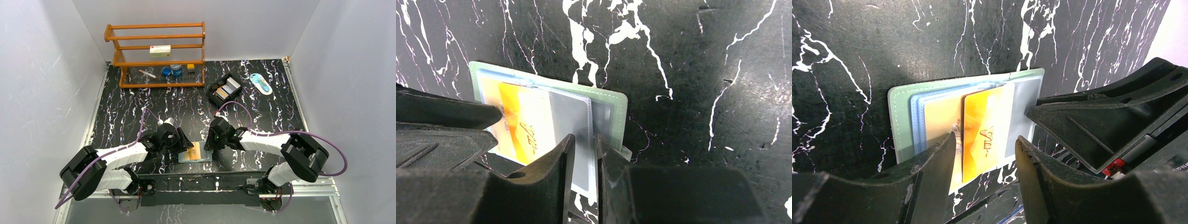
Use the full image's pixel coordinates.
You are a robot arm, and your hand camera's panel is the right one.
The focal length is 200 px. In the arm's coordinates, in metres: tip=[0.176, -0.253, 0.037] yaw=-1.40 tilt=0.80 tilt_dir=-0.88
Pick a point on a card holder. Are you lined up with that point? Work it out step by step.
Card holder: at (900, 121)
Going straight down, the gripper lands at: (970, 129)
Gap right in the picture ≈ -0.047 m
Gap up in the picture ≈ 0.023 m
Picture right, in the arm's axes = (cos(yaw), sin(yaw)) = (cos(-1.40), sin(-1.40)) = (0.170, -0.985)
Picture up, in the arm's axes = (-sin(yaw), cos(yaw)) = (0.985, 0.170)
Move = gap right × picture right + gap up × picture up = -0.047 × (0.170, -0.985) + 0.023 × (0.985, 0.170) = (0.015, 0.050) m
Goal = tip + move = (0.176, -0.253) + (0.015, 0.050) = (0.191, -0.203) m
Distance to move = √(0.015² + 0.050²) = 0.052 m
Lined up (within 0.02 m)? 0.052 ≥ 0.02, so no
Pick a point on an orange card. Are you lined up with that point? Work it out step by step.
Orange card: at (983, 135)
Going straight down, the gripper lands at: (970, 129)
Gap right in the picture ≈ 0.014 m
Gap up in the picture ≈ -0.012 m
Picture right, in the arm's axes = (cos(yaw), sin(yaw)) = (cos(-1.40), sin(-1.40)) = (0.170, -0.985)
Picture up, in the arm's axes = (-sin(yaw), cos(yaw)) = (0.985, 0.170)
Move = gap right × picture right + gap up × picture up = 0.014 × (0.170, -0.985) + (-0.012) × (0.985, 0.170) = (-0.009, -0.016) m
Goal = tip + move = (0.176, -0.253) + (-0.009, -0.016) = (0.167, -0.269) m
Distance to move = √((-0.009)² + (-0.016)²) = 0.018 m
Lined up (within 0.02 m)? 0.018 < 0.02, so yes
